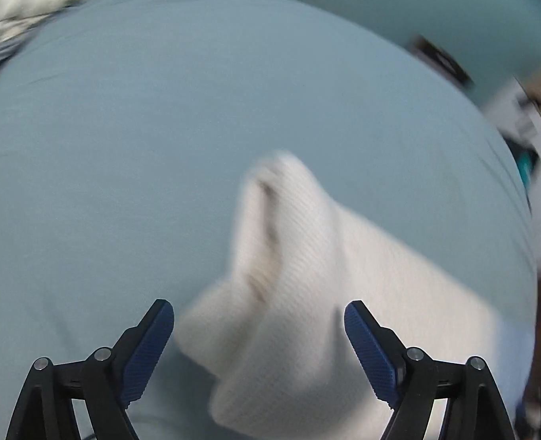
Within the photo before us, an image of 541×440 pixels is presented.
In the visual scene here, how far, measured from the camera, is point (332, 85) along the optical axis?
0.335m

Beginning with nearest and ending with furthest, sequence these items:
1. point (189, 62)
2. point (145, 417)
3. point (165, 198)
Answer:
point (145, 417) < point (165, 198) < point (189, 62)

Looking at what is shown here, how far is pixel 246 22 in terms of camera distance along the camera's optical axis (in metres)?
0.372

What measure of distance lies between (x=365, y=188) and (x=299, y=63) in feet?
0.790

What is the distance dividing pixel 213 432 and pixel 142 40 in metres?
0.554

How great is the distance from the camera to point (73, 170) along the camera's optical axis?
20.6 cm

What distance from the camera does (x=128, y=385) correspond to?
0.058 m

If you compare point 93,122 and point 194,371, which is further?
point 93,122

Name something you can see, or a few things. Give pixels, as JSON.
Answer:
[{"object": "white knit", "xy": [315, 317]}]

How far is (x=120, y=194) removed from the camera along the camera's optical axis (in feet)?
0.692

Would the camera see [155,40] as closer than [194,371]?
No

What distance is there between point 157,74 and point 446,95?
674 mm

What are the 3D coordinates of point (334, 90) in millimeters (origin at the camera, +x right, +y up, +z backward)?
(100, 198, -330)

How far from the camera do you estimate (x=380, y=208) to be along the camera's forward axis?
0.846ft

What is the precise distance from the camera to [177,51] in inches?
11.90

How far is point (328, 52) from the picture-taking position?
0.379 meters

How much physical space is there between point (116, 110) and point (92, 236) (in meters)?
0.165

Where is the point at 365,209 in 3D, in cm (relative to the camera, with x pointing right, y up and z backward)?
(10.4, 1.2, -25.2)
